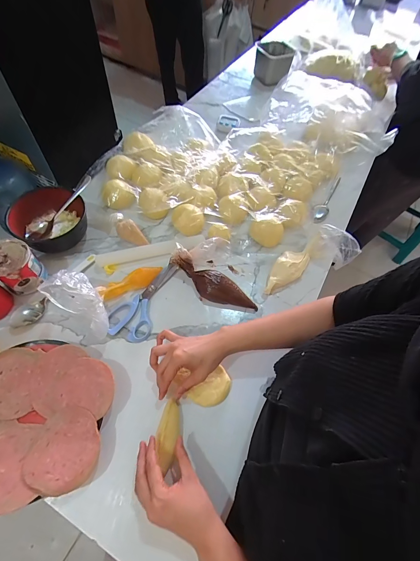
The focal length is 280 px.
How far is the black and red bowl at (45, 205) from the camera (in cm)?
57.6
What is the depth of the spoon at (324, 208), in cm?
70.5
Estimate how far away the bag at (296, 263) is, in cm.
57.7
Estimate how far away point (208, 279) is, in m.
0.516
